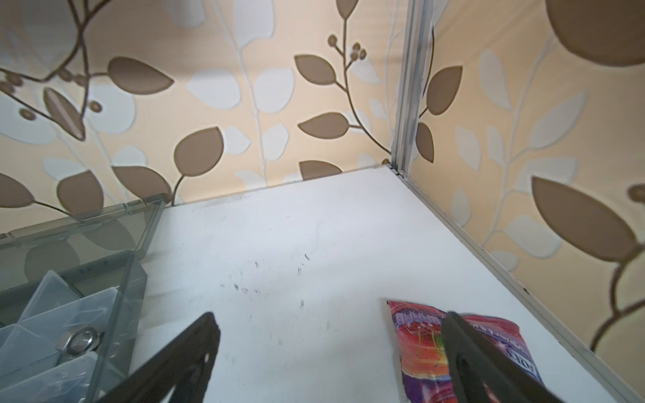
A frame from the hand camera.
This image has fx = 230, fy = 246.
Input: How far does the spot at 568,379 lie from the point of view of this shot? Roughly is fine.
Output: 20 centimeters.
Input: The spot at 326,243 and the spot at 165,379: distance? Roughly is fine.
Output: 28 centimeters.
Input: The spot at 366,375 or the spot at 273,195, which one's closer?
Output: The spot at 366,375.
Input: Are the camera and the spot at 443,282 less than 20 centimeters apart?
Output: Nope.
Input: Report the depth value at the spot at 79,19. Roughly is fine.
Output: 32 centimeters.
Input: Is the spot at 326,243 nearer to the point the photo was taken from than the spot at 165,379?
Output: Nope.
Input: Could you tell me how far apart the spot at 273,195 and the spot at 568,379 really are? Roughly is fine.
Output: 44 centimeters.
